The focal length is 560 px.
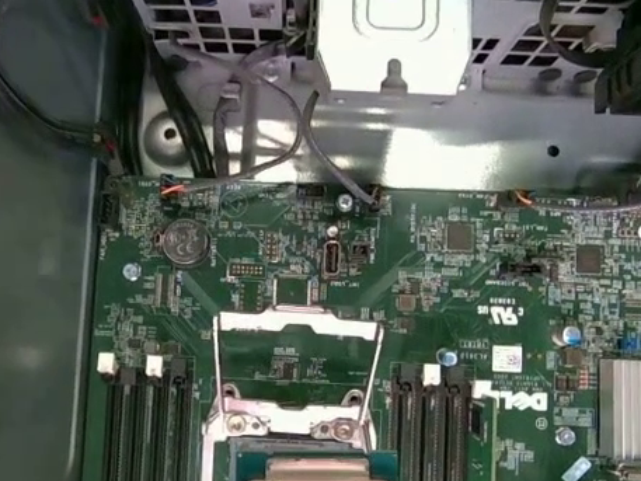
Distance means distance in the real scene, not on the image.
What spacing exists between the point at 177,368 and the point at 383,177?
131 millimetres

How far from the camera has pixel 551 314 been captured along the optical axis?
25.1 cm

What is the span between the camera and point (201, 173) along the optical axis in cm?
26.2

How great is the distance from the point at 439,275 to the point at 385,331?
0.115 feet

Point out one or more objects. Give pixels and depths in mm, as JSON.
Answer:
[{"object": "metal drive cage", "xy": [397, 9], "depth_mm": 179}, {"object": "cpu cover", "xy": [298, 316], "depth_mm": 196}]

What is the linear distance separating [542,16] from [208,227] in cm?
15.7

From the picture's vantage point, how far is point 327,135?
0.274 metres

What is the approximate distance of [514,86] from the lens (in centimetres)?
28.2

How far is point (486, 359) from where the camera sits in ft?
0.809

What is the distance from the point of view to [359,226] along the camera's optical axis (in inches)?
9.96

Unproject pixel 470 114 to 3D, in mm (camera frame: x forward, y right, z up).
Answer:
(278, 72, 61)

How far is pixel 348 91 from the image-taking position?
17.7 centimetres

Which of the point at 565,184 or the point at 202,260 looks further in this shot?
the point at 565,184

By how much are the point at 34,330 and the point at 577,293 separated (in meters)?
0.226

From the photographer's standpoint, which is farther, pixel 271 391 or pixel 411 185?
pixel 411 185

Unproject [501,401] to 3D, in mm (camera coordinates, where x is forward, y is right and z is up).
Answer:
(244, 79, -71)

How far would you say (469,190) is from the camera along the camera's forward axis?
25.7 centimetres
